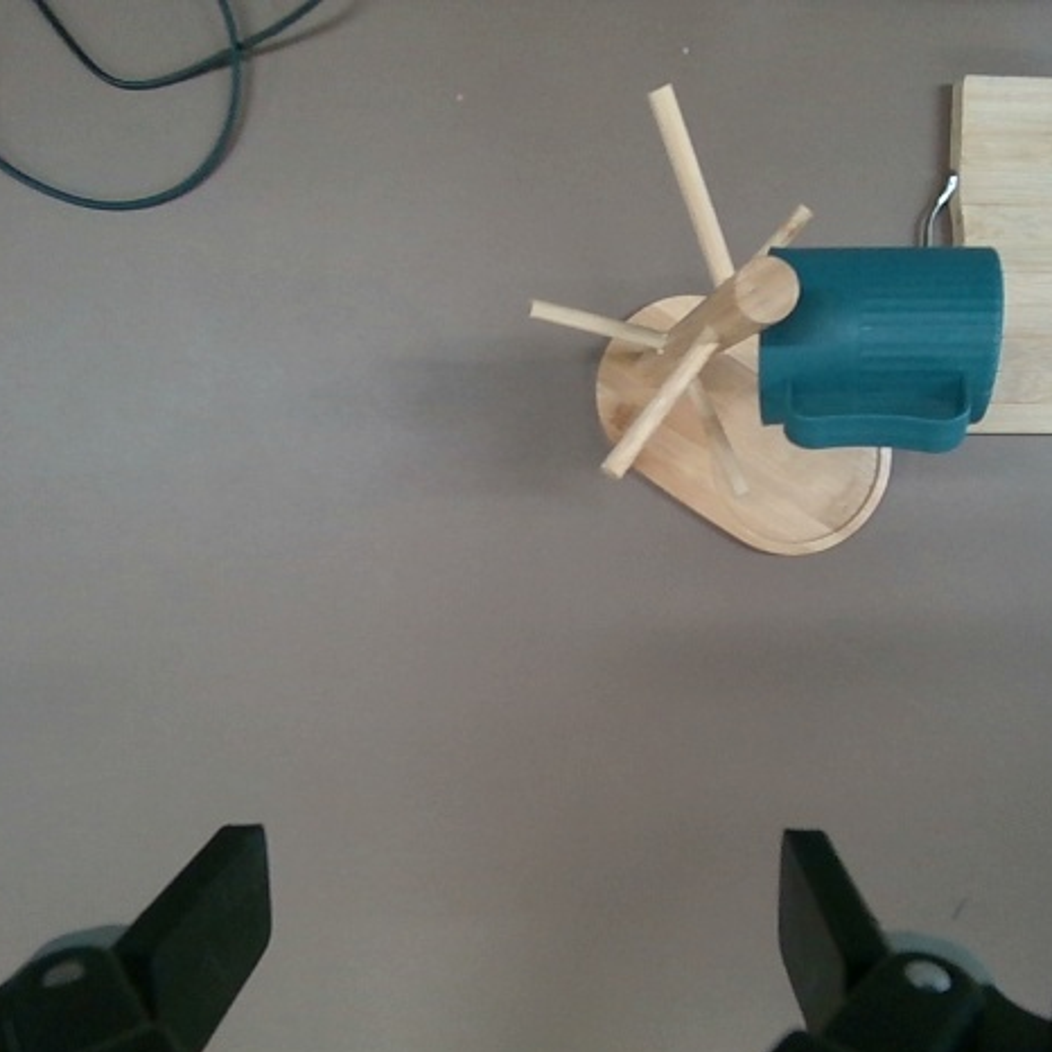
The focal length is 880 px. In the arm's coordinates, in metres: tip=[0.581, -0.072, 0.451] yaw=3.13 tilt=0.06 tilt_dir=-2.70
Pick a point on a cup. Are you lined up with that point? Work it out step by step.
Cup: at (883, 351)
Where the gripper would land: (528, 602)
Offset right in the image ≈ 0.147 m
Offset up in the image ≈ 0.130 m
Image right, in the arm's axes = (cos(yaw), sin(yaw)) = (cos(3.13), sin(3.13)) = (-1.000, 0.012)
Image up, in the arm's axes = (-sin(yaw), cos(yaw)) = (-0.012, -1.000)
Move = offset right × image right + offset up × image up = 0.147 × (-1.000, 0.012) + 0.130 × (-0.012, -1.000) = (-0.149, -0.128) m
Target = tip + move = (0.581, -0.072) + (-0.149, -0.128) = (0.432, -0.200) m
Length of the move = √((-0.149)² + (-0.128)²) = 0.196 m
Lined up (within 0.02 m)? 0.196 ≥ 0.02, so no
